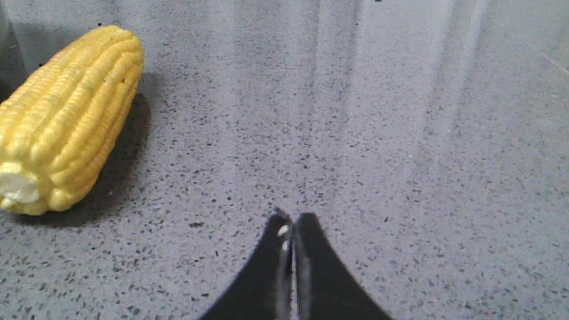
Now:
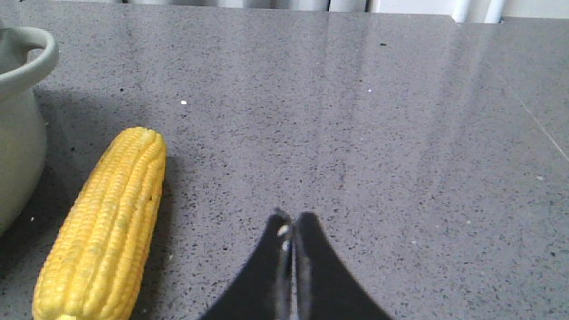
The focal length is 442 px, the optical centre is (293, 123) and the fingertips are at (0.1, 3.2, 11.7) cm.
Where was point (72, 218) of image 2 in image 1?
[27, 80]
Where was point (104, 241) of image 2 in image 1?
[62, 95]
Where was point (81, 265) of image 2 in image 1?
[32, 109]
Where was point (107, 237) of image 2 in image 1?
[67, 94]
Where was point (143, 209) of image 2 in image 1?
[113, 86]
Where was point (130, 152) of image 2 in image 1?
[102, 38]
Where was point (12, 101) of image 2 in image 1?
out of view
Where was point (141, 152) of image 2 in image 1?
[115, 41]
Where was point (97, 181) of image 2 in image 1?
[61, 55]
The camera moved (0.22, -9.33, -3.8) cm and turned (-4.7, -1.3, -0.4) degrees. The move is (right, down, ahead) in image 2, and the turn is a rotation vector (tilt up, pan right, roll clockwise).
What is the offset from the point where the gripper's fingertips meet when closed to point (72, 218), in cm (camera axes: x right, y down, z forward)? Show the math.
In image 1: (27, 80)
Lens distortion: small
With the camera's turn undone = (27, 80) rotated by (4.7, 1.3, 0.4) degrees = (38, 42)
Parallax in y = 42 − 218 = -176 px
Pixels from centre = 42 − 123 = -81 px
Depth = (focal length × move down − pixels from centre × move ahead) / parallax = (442 × (-9.33) − (-81) × (-3.8)) / (-176) = (-4123.86 − 307.8) / (-176) = -4431.66 / (-176) = 25.2 cm
Right of the camera = (x − centre x) × depth / focal length = (72 − 293) × 25.2 / 442 = -12.6 cm
Down from the camera = (y − centre y) × depth / focal length = (218 − 123) × 25.2 / 442 = 5.4 cm
Offset = (right, down, depth) − fingertips = (-12.6, 5.4, 25.2) − (0.1, 3.2, 11.7) = (-12.7, 2.2, 13.5) cm
Between the fingers? no
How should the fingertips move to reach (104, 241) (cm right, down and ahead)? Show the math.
In image 1: (62, 95)
Lens distortion: small
With the camera's turn undone = (62, 95) rotated by (4.7, 1.3, 0.4) degrees = (73, 57)
Parallax in y = 57 − 241 = -184 px
Pixels from centre = 57 − 123 = -66 px
Depth = (focal length × move down − pixels from centre × move ahead) / parallax = (442 × (-9.33) − (-66) × (-3.8)) / (-184) = (-4123.86 − 250.8) / (-184) = -4374.66 / (-184) = 23.8 cm
Right of the camera ≈ -10.1 cm
Down from the camera ≈ 6.2 cm
Offset = (right, down, depth) − fingertips = (-10.1, 6.2, 23.8) − (0.1, 3.2, 11.7) = (-10.2, 3.0, 12.1) cm
Between the fingers? no
